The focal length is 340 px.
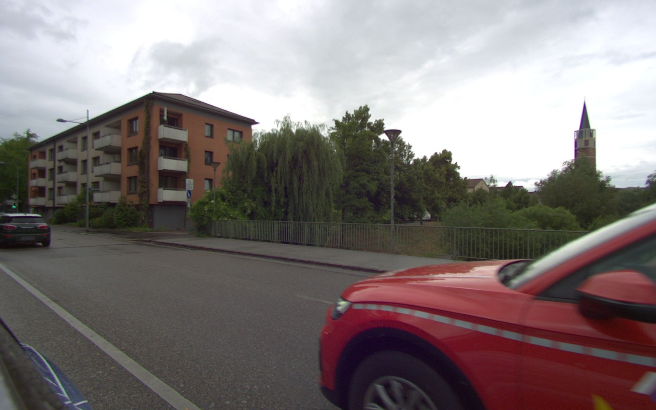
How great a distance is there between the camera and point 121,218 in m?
29.6

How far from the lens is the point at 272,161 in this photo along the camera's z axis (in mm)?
22911

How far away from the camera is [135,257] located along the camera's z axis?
39.6 feet

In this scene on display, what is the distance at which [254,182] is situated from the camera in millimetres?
23182

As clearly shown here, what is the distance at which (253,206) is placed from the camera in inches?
847

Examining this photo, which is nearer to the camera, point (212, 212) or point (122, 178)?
point (212, 212)

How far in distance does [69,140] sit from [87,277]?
47.5m

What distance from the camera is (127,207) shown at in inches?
1174

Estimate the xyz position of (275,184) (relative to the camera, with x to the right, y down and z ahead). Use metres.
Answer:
(-3.24, -1.28, 23.27)

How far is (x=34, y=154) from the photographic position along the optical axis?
5520 cm

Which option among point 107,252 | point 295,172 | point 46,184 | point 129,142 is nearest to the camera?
point 107,252

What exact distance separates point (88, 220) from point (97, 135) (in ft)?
34.1

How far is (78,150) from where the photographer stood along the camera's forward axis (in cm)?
4439

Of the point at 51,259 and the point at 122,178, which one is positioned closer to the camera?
the point at 51,259

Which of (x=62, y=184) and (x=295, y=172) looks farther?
(x=62, y=184)

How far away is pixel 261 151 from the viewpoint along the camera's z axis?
23925 mm

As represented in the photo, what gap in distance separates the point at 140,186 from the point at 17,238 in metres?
17.5

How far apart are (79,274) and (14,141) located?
8048 centimetres

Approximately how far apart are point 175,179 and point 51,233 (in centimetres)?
1880

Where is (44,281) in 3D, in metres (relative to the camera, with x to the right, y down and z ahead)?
(-6.08, 1.64, 7.44)

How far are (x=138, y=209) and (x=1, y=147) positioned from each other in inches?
2291

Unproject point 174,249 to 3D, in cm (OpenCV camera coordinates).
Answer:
(-681, 203, 1561)

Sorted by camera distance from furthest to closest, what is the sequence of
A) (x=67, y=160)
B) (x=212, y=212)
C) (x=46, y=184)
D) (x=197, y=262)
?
(x=46, y=184) > (x=67, y=160) > (x=212, y=212) > (x=197, y=262)
